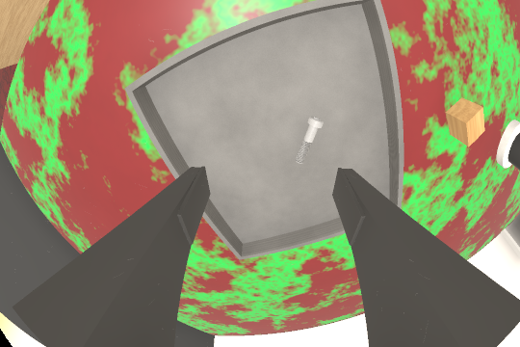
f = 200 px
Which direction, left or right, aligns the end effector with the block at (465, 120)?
Right
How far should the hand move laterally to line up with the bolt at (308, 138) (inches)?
Right by 1.2in
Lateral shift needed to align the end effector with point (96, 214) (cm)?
Left by 28.3cm
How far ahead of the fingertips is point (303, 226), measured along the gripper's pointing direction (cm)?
8.2cm
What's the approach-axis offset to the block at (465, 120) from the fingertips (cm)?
5.9cm
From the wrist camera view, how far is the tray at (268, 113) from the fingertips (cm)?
8.2cm
